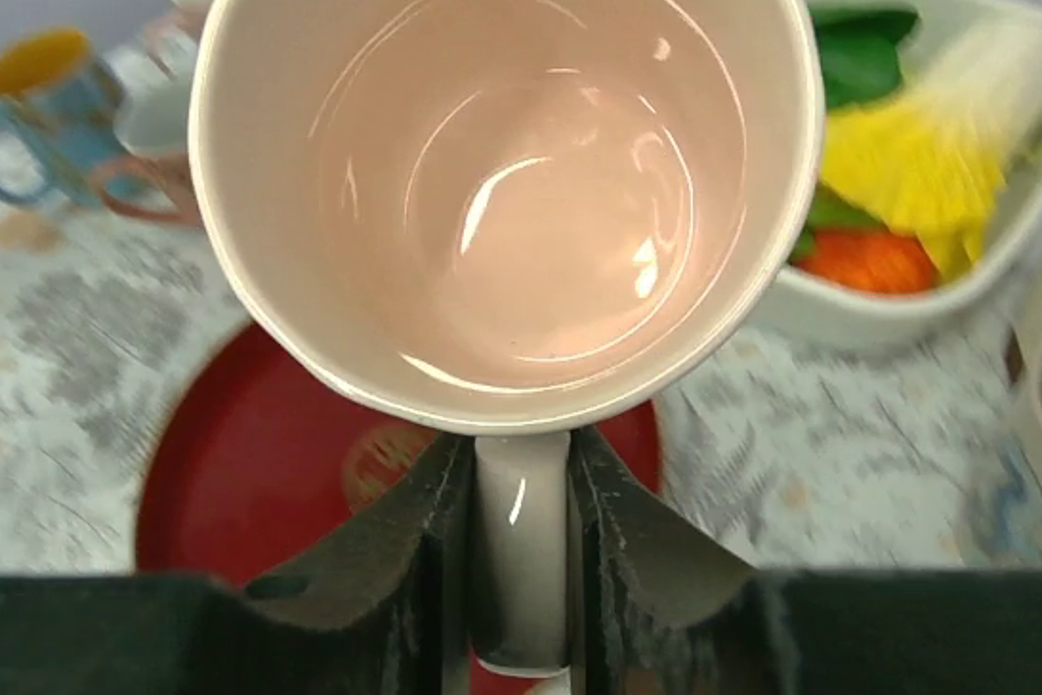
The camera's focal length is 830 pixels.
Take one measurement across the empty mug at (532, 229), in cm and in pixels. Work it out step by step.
True span ~ 8.2 cm
Endpoints: (201, 50), (728, 335)
Apparent span = sqrt((728 - 201)**2 + (335 - 50)**2) = 599 px
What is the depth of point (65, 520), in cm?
50.2
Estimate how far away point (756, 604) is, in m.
0.033
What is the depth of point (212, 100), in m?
0.115
